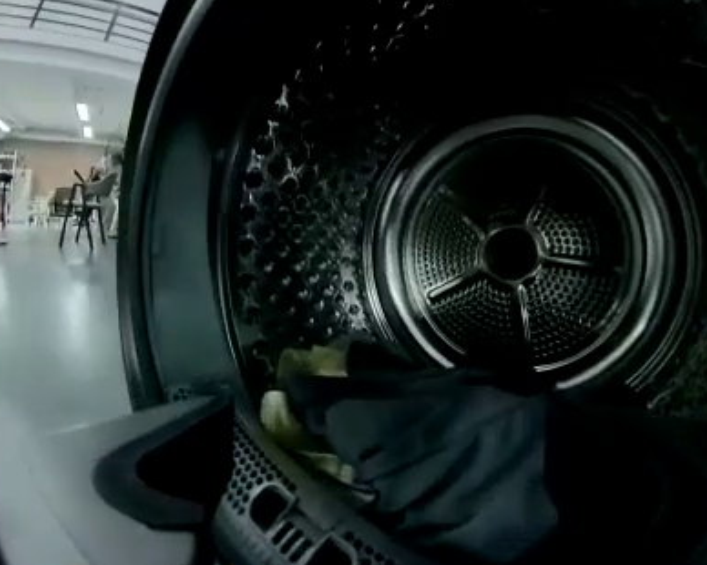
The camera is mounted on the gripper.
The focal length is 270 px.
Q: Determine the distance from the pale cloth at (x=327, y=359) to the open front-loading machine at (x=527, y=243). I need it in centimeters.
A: 37.1
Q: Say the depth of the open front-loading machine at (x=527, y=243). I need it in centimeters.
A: 40.8
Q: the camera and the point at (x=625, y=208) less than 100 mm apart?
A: no
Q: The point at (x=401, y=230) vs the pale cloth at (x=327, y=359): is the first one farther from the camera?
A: yes
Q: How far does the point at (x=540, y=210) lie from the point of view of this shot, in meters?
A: 0.389
